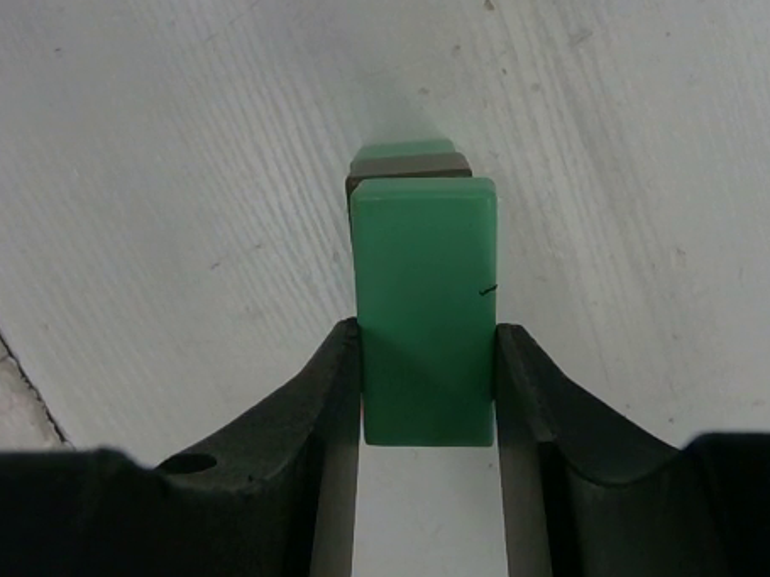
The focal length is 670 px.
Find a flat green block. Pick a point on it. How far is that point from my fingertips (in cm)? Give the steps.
Where the fingertips would meet: at (435, 321), depth ≈ 14.9 cm
Flat green block: at (427, 317), depth ≈ 14.1 cm
Forward = object depth - fingertip depth = 14.1 - 14.9 = -0.8 cm
Right of the fingertips ≈ -0.2 cm
Down from the fingertips ≈ -0.2 cm
Straight-line distance = sqrt(forward^2 + right^2 + down^2) = sqrt((-0.8)^2 + (-0.2)^2 + (-0.2)^2) = 0.8 cm
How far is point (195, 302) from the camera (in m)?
0.215
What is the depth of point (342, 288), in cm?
21.6
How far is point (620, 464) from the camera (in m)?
0.071
